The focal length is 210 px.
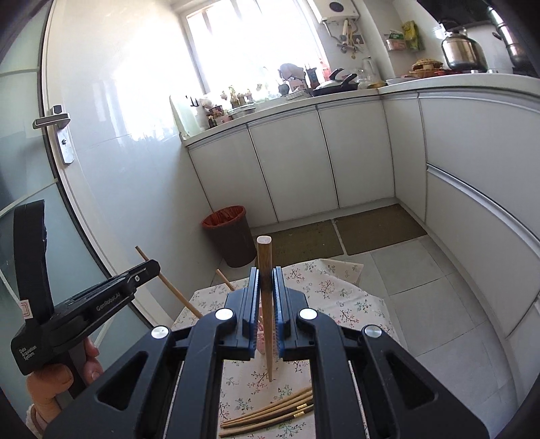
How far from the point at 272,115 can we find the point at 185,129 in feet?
1.766

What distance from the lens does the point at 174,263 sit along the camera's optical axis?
34.35 inches

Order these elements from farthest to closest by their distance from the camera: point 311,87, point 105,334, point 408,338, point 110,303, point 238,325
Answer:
1. point 311,87
2. point 408,338
3. point 105,334
4. point 110,303
5. point 238,325

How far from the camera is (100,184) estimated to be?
537 millimetres

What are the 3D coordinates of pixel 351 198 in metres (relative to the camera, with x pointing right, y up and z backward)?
(0.538, 0.155, -1.232)

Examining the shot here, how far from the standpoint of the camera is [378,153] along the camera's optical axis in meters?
1.060

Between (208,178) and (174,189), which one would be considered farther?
(208,178)

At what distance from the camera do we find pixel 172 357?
0.198ft

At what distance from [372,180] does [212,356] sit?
4.329 ft

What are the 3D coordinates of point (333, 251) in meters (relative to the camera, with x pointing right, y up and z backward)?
(0.358, -0.148, -1.072)

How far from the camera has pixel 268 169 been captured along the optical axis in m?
1.190

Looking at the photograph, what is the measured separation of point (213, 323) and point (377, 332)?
0.064 metres

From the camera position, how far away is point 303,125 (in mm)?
1045

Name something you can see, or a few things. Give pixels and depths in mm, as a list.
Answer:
- cloth (338, 294): 509 mm
- darker brown chopstick (264, 267): 123 mm
- brown bin (230, 233): 1093 mm

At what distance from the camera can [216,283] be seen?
44.57 inches

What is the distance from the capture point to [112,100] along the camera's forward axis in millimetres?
574

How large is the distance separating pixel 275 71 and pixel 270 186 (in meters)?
1.072

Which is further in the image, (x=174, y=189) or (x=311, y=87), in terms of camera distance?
(x=311, y=87)
